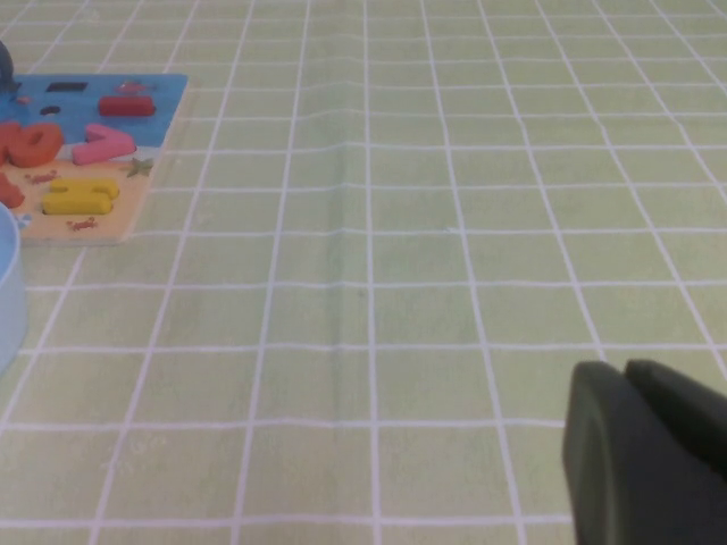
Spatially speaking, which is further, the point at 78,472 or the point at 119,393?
the point at 119,393

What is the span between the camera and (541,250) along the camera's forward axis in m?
0.337

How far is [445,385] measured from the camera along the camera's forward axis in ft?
0.905

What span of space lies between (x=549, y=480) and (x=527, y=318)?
0.264ft

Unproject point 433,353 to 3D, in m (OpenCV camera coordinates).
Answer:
(0.033, 0.031, 0.288)

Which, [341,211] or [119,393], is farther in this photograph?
[341,211]

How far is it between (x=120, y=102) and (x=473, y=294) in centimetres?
26.0

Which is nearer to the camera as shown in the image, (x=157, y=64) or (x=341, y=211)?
(x=341, y=211)

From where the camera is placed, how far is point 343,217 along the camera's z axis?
361 mm

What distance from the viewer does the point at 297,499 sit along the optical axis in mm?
240

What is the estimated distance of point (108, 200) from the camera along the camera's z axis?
14.13 inches

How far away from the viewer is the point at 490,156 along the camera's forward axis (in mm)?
401

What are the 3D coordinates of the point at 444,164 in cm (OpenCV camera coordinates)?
(5.2, -6.7, 39.5)

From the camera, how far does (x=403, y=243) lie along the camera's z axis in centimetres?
34.4

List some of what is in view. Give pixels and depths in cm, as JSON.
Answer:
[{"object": "board", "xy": [160, 91], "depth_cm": 45.6}]

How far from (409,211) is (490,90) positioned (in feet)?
0.480

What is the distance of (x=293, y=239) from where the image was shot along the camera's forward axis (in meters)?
0.348

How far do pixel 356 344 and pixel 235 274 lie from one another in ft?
0.243
